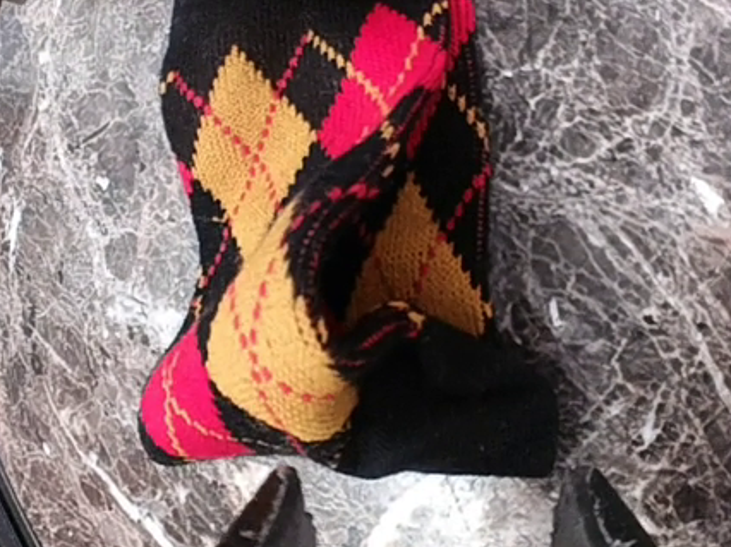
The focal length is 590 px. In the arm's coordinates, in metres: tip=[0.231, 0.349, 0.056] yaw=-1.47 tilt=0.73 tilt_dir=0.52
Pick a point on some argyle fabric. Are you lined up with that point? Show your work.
Argyle fabric: pixel (332, 59)
Where the gripper would land if it went straight down: (492, 461)
Error right in the picture ≈ -0.040 m
Error up in the picture ≈ 0.089 m
Picture right, in the arm's axes = (cos(yaw), sin(yaw)) = (cos(-1.47), sin(-1.47)) = (0.101, -0.995)
Picture up, in the arm's axes = (-sin(yaw), cos(yaw)) = (0.995, 0.101)
Move = error right * picture right + error up * picture up = -0.040 * (0.101, -0.995) + 0.089 * (0.995, 0.101) = (0.085, 0.049) m
New position = tip + move = (0.231, 0.349) + (0.085, 0.049) = (0.316, 0.398) m
Distance to move = sqrt(0.085^2 + 0.049^2) = 0.098 m
Lined up (within 0.02 m)? 0.098 >= 0.02, so no
